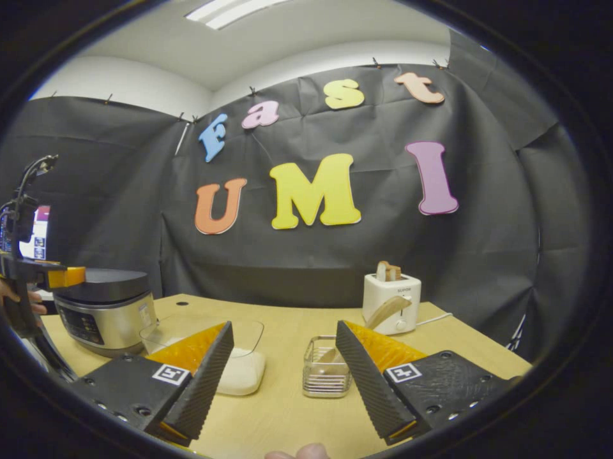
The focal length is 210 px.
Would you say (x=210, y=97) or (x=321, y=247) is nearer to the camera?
(x=321, y=247)

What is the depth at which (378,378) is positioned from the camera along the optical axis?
2.45 inches

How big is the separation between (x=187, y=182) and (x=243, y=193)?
0.493 m

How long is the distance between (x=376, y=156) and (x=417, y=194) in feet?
0.741

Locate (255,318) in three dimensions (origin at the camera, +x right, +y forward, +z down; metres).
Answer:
(-0.167, 0.637, 0.342)

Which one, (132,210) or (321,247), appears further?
(132,210)

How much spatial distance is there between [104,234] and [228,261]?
0.763 metres

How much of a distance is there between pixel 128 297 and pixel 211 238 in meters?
0.739

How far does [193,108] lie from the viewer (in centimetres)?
145.0

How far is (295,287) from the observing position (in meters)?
0.795

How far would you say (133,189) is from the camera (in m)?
0.920

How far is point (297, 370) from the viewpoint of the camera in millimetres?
314

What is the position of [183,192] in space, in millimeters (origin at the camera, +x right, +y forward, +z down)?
(-745, 1117, -282)

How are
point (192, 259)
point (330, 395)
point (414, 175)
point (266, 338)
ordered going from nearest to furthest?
point (330, 395), point (266, 338), point (414, 175), point (192, 259)

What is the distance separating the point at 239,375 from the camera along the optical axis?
230mm

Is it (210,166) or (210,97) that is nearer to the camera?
(210,166)

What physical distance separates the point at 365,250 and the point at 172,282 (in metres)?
1.101

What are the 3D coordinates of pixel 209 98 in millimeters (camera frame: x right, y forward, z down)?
(-923, 1587, -1582)

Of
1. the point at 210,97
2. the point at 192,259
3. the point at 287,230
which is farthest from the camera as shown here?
the point at 210,97

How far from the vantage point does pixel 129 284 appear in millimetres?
276

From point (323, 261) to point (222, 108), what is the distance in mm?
1355

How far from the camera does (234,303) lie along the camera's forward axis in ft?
2.738

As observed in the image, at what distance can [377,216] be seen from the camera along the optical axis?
71.9 centimetres
